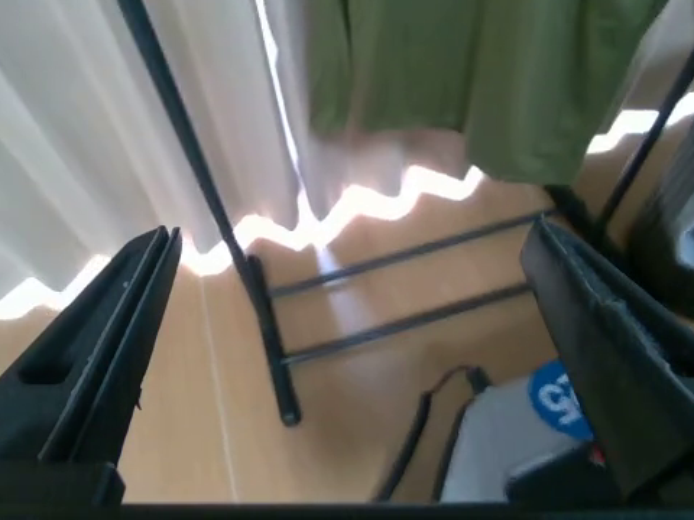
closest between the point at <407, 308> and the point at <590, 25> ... The point at <590, 25>.
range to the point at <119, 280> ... 171 mm.
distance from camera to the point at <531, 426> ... 620 mm.
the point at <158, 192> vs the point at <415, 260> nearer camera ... The point at <158, 192>.
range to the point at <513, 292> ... 1045 mm.
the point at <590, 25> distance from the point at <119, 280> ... 516 mm.
